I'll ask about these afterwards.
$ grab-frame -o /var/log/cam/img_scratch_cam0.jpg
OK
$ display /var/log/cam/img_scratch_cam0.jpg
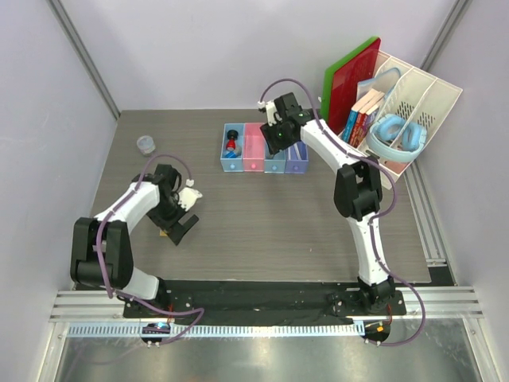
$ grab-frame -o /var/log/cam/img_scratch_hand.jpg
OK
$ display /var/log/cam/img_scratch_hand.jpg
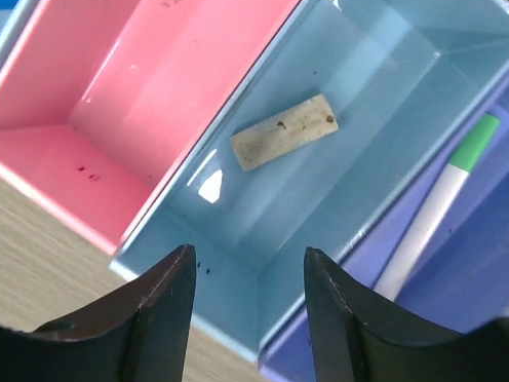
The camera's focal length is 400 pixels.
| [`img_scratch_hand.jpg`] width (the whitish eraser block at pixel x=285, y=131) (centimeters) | 2 |
